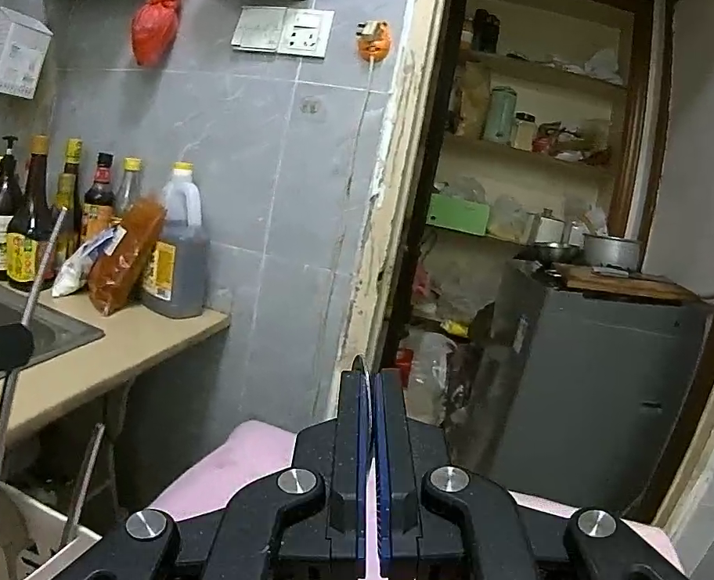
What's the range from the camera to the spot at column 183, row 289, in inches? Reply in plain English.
The camera is separated from the spot at column 183, row 289 by 29.3 inches.
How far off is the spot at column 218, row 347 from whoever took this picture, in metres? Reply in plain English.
The spot at column 218, row 347 is at a depth of 0.843 metres.
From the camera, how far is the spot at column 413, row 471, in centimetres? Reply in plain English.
The camera is separated from the spot at column 413, row 471 by 8.5 centimetres.
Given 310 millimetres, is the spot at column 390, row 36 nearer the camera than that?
Nope.
